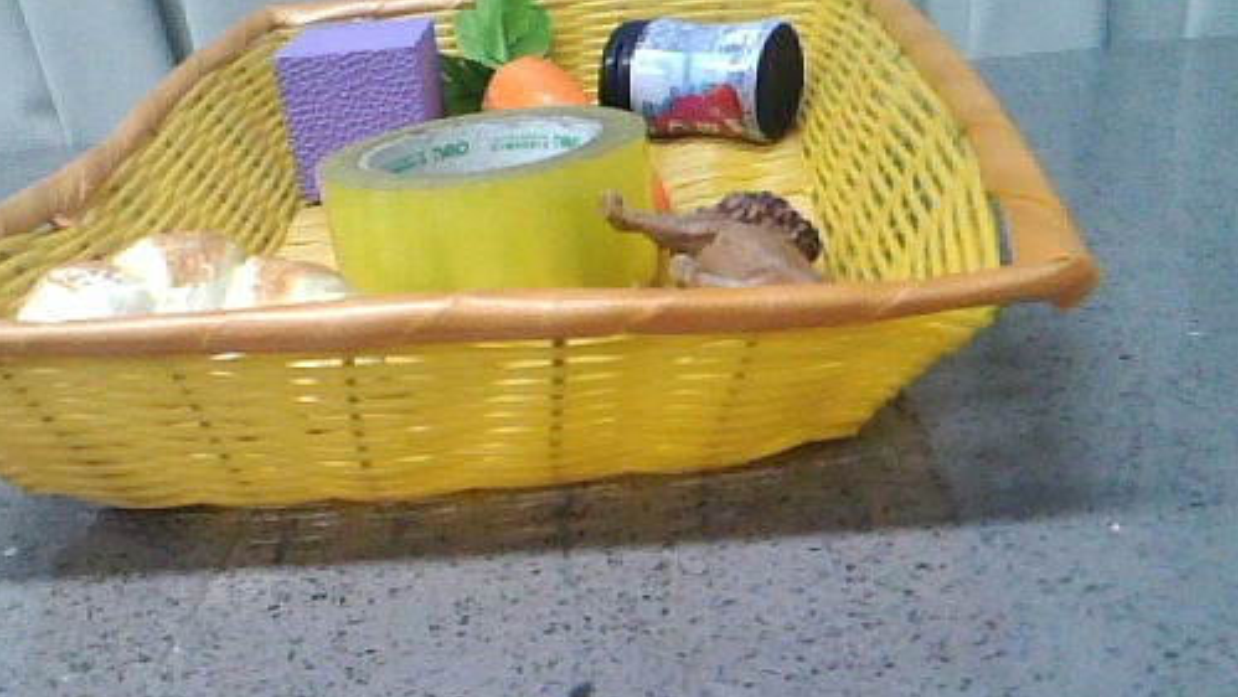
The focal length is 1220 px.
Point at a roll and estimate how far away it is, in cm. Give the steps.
Pixel: (480, 202)
Opposite edges: (324, 204), (649, 195)
Apparent size = sqrt((649 - 324)^2 + (204 - 195)^2) = 325 px
Real size ≈ 10.4 cm
Distance from the camera = focal length * real size / apparent size = 1220 * 10.4 / 325 = 39.0 cm
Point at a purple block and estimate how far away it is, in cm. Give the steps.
Pixel: (358, 80)
Opposite edges: (285, 119), (441, 87)
Apparent size = sqrt((441 - 285)^2 + (119 - 87)^2) = 159 px
Real size ≈ 6.7 cm
Distance from the camera = focal length * real size / apparent size = 1220 * 6.7 / 159 = 51.4 cm
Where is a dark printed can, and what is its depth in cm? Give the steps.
Pixel: (695, 78)
Opposite edges: (601, 80), (805, 80)
Apparent size = 805 - 601 = 204 px
Real size ≈ 8.8 cm
Distance from the camera = focal length * real size / apparent size = 1220 * 8.8 / 204 = 52.6 cm
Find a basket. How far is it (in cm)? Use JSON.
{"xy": [385, 395], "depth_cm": 27.6}
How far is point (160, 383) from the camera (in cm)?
27.4
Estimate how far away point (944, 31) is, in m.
0.71
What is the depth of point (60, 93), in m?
0.75
